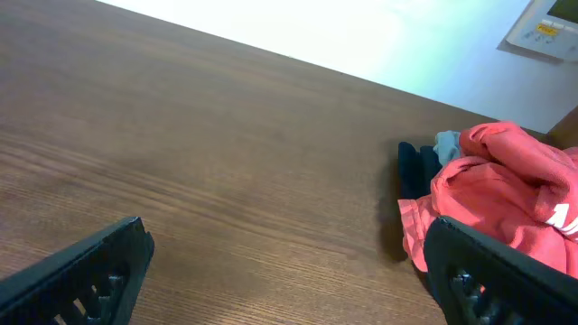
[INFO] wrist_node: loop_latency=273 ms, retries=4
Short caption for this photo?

Crumpled pink cloth on a wooden tabletop

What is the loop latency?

273 ms

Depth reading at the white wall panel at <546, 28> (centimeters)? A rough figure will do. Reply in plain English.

50 cm.

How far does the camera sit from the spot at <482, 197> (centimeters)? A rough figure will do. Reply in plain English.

Maybe 27 cm.

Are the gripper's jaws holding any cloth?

No, the space between the jaws is empty.

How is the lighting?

The scene is evenly lit, with a bright white area at the top.

